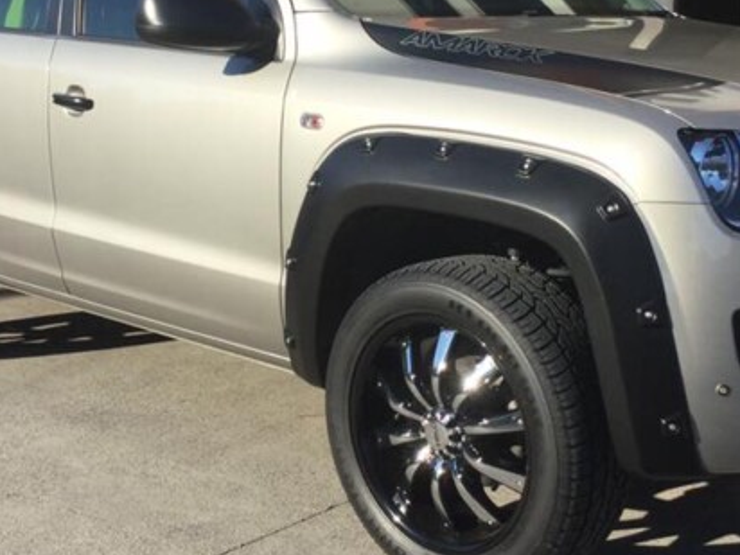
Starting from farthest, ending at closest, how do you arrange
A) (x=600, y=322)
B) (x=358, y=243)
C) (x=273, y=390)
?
(x=273, y=390) → (x=358, y=243) → (x=600, y=322)

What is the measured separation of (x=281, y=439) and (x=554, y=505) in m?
1.69

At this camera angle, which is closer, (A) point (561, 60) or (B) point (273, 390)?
(A) point (561, 60)

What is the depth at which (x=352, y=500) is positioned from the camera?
3584mm

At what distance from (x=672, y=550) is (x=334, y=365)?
109cm

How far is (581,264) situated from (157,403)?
2469 millimetres

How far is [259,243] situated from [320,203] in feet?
1.11

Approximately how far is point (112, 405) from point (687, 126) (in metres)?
2.81

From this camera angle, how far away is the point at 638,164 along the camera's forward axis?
286 cm

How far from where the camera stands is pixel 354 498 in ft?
11.7

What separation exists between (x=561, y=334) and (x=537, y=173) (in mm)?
381

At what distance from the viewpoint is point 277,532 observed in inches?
151

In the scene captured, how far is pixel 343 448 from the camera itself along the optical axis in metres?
3.54

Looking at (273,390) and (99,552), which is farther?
(273,390)

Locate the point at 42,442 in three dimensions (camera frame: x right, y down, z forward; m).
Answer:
(-1.14, 0.57, 4.59)

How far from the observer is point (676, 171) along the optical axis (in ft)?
9.30

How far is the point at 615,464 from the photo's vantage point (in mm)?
3114

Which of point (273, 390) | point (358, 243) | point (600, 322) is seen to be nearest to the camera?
point (600, 322)

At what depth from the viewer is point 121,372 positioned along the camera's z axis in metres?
5.40

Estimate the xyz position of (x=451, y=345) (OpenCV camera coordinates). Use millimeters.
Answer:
(206, 172, 3324)

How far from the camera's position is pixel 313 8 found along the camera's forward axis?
3.64 meters

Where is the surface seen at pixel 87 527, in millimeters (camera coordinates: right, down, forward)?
(-829, 731, 3878)

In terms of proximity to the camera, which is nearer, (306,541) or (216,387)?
(306,541)
